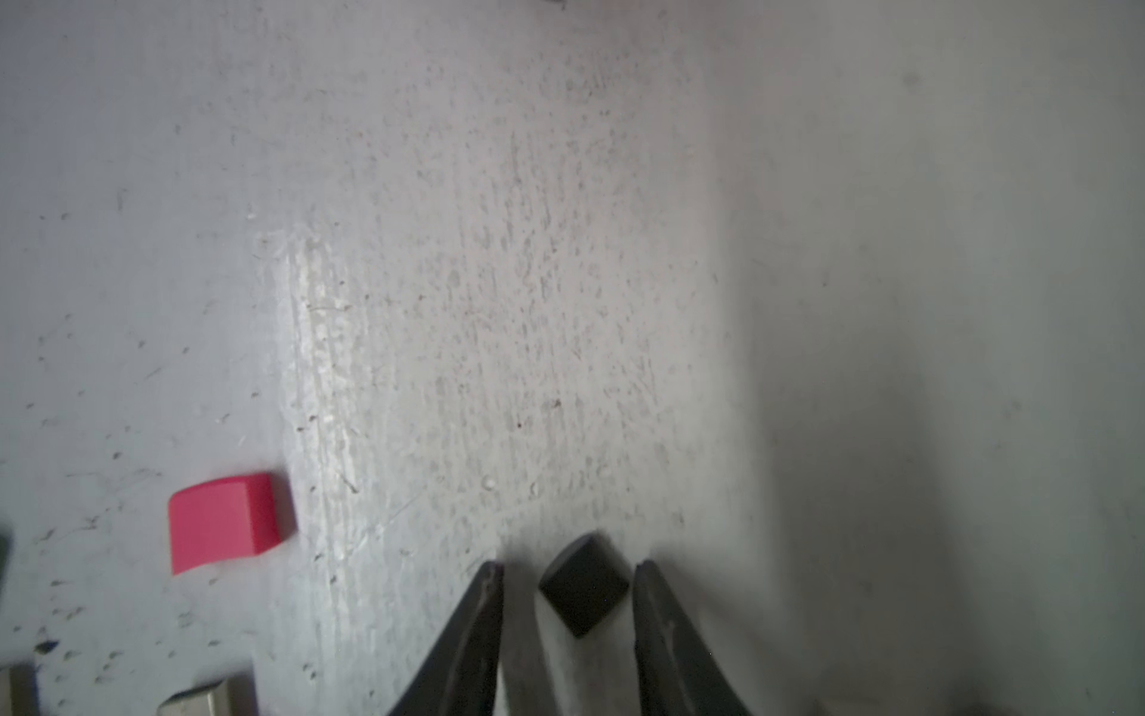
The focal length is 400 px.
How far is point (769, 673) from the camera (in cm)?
10.0
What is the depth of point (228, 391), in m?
0.099
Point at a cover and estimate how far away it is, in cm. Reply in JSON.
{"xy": [584, 586], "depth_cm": 9.5}
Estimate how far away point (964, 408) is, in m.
0.108
